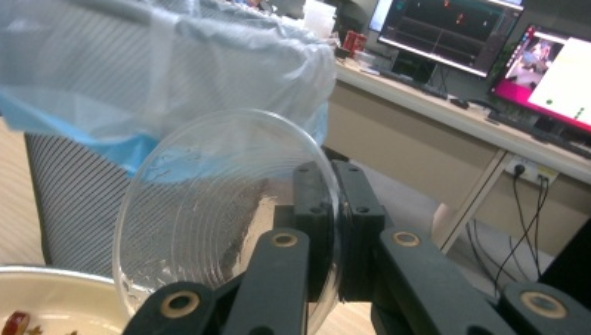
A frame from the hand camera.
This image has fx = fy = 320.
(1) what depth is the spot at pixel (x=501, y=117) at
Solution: Around 1.52 meters
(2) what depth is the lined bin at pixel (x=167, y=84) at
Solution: Around 0.16 meters
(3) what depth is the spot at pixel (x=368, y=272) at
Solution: Around 0.08 meters
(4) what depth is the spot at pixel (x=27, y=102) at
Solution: Around 0.16 meters
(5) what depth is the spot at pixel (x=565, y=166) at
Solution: Around 1.22 meters
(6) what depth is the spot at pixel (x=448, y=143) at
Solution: Around 1.40 meters
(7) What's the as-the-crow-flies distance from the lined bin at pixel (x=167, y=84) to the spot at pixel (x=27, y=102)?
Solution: Around 0.07 meters
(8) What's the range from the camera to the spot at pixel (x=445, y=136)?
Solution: Around 1.39 meters
